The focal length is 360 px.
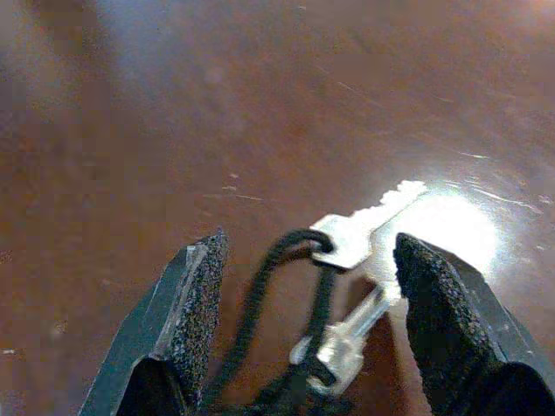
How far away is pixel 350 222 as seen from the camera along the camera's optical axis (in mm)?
132

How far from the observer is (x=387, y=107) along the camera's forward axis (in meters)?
0.16

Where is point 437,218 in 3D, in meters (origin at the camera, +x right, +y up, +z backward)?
(0.060, -0.004, -0.133)

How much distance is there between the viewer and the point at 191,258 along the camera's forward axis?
8.8cm

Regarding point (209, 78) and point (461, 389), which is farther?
point (209, 78)

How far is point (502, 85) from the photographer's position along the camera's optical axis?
16.7cm

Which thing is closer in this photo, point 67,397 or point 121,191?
point 67,397

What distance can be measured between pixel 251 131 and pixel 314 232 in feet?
0.19

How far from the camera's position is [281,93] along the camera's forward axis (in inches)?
6.70

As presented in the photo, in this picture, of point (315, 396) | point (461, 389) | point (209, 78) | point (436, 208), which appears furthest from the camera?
point (209, 78)

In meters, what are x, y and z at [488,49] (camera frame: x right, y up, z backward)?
(0.109, 0.082, -0.181)

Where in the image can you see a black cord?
[322, 300]

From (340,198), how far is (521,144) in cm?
8.3

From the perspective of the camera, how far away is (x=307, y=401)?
99 mm

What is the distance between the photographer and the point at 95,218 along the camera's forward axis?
0.455 feet

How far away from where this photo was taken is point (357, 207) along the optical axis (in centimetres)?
13.6

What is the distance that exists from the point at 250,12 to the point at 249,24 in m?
0.01
